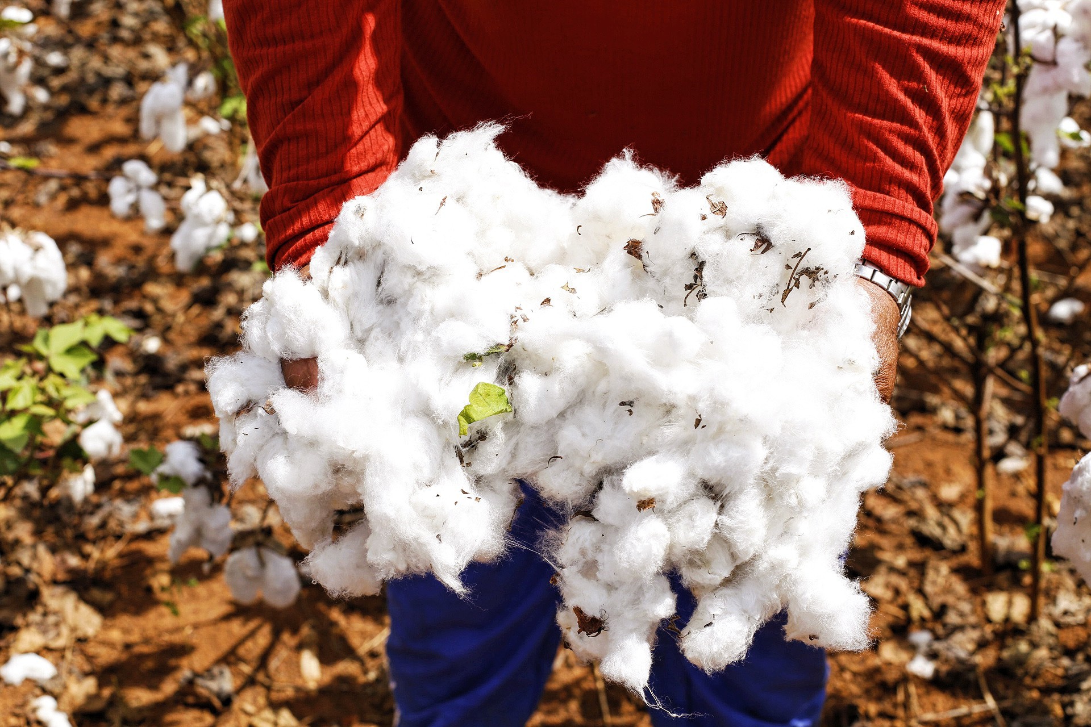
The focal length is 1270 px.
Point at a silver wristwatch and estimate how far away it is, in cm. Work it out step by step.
Position in the image: (892, 289)
Edges: (864, 260), (911, 317)
Apparent size = √((911 − 864)² + (317 − 260)²) = 74 px
Actual size ≈ 4.9 cm
Depth = focal length × actual size ÷ apparent size = 1270 × 4.9 ÷ 74 = 84.1 cm
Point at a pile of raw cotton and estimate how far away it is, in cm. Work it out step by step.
Position in the image: (579, 393)
Edges: (219, 361), (885, 431)
Apparent size = √((885 − 219)² + (431 − 361)²) = 670 px
Actual size ≈ 43.2 cm
Depth = focal length × actual size ÷ apparent size = 1270 × 43.2 ÷ 670 = 81.9 cm
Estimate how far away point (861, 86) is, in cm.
81.6
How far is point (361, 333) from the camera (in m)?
0.850
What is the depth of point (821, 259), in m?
0.792
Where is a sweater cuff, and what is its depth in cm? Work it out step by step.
Position in the image: (896, 235)
Edges: (864, 189), (923, 283)
Apparent size = √((923 − 864)² + (283 − 189)²) = 111 px
Actual size ≈ 7.3 cm
Depth = focal length × actual size ÷ apparent size = 1270 × 7.3 ÷ 111 = 83.5 cm
